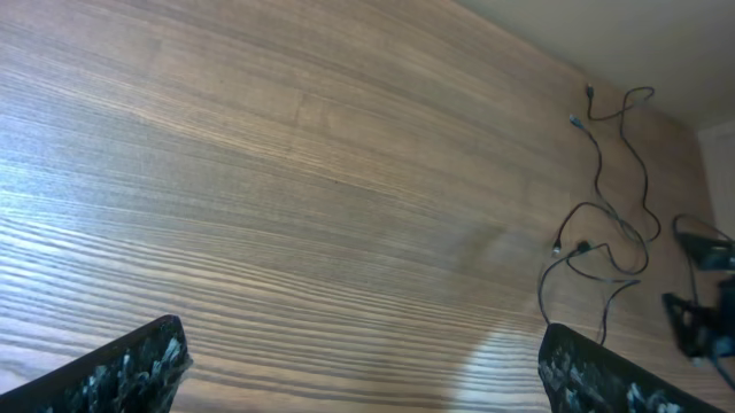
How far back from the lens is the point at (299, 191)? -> The camera is separated from the point at (299, 191) by 42.9 centimeters.
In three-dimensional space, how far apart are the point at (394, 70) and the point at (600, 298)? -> From the point at (394, 70) to the point at (600, 298) it is 49.0 centimeters.
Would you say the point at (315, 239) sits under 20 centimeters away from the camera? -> no
